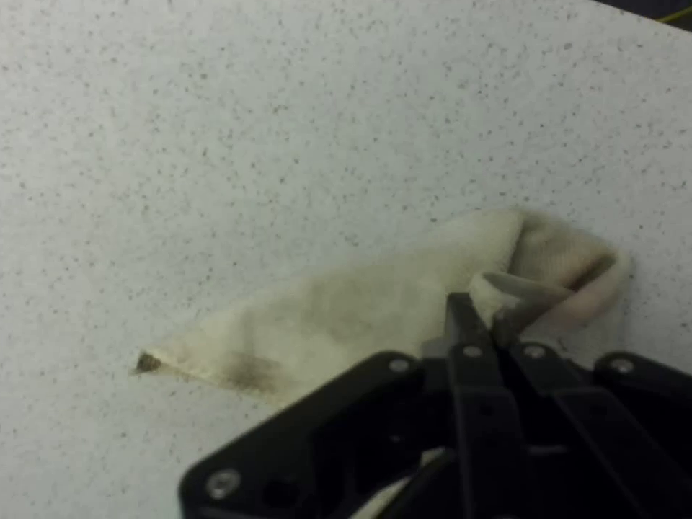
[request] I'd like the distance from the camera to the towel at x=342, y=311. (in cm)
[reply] 22.6
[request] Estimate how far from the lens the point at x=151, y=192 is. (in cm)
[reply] 23.2
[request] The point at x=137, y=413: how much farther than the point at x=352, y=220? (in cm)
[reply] 3.7
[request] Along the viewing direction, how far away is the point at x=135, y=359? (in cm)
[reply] 25.7
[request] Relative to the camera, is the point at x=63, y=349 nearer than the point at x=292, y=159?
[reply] no
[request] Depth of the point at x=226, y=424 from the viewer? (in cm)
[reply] 26.3
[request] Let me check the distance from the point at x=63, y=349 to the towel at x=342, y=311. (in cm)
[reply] 13.7
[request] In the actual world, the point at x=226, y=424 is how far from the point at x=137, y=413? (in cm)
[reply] 4.4
